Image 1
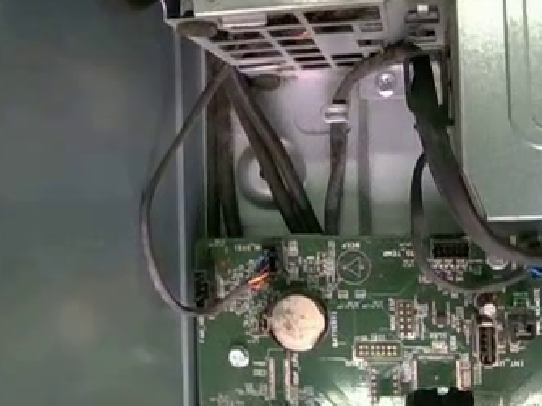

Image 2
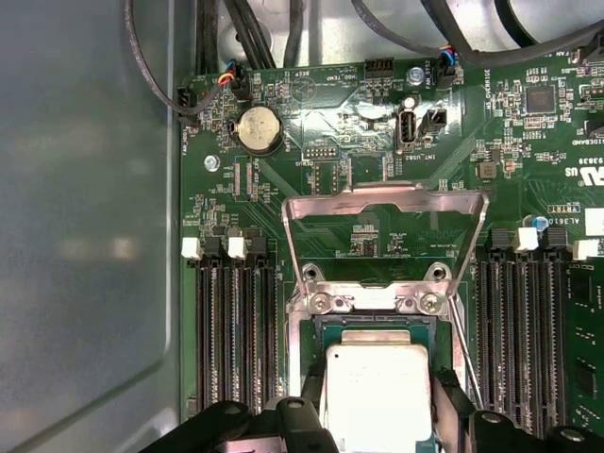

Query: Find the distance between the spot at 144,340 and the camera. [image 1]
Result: about 8 in
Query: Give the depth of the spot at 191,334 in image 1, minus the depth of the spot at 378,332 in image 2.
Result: 3 in
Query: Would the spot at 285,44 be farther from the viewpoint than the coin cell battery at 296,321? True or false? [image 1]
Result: false
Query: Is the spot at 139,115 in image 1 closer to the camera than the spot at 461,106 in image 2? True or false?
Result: false
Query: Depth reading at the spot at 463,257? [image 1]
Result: about 9 in
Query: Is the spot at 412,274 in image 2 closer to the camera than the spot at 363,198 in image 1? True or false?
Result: true
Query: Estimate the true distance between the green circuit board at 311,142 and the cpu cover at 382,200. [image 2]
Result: about 3 in
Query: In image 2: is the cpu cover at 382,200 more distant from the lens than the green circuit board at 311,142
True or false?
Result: false
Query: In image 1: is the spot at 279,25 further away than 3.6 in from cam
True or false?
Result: true
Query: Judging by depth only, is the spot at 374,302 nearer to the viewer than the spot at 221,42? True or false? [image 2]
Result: true
